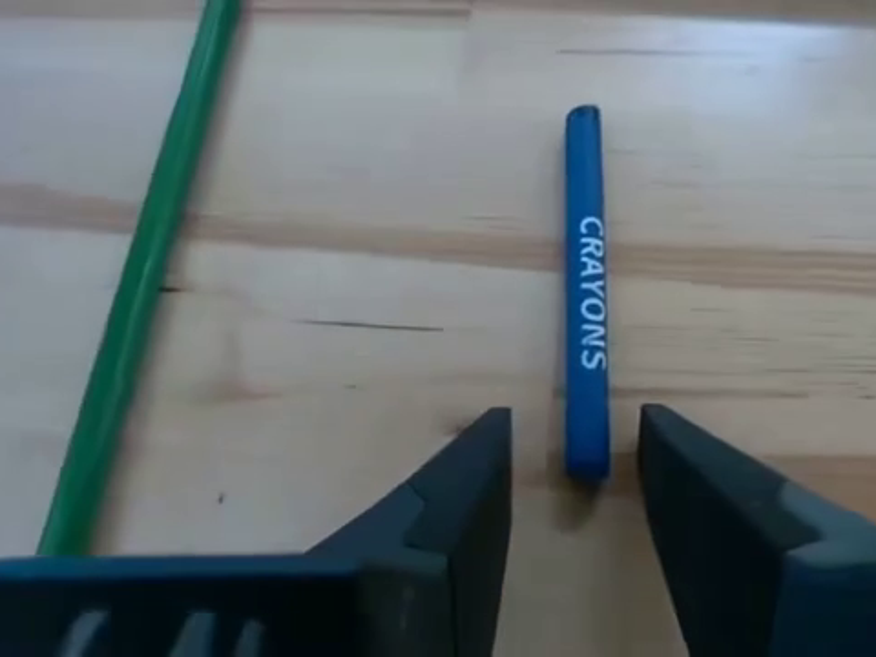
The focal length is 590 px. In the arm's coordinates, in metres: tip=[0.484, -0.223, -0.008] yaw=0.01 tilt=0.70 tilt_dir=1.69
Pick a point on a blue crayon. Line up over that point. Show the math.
Blue crayon: at (584, 291)
Going straight down, the gripper lands at: (585, 429)
Offset right in the image ≈ 0.000 m
Offset up in the image ≈ 0.025 m
Image right, in the arm's axes = (cos(yaw), sin(yaw)) = (cos(0.01), sin(0.01)) = (1.000, 0.010)
Image up, in the arm's axes = (-sin(yaw), cos(yaw)) = (-0.010, 1.000)
Move = offset right × image right + offset up × image up = 0.000 × (1.000, 0.010) + 0.025 × (-0.010, 1.000) = (0.000, 0.025) m
New position = tip + move = (0.484, -0.223) + (0.000, 0.025) = (0.484, -0.198) m
Distance to move = √(0.000² + 0.025²) = 0.025 m
Lined up already (within 0.02 m)? 0.025 ≥ 0.02, so no
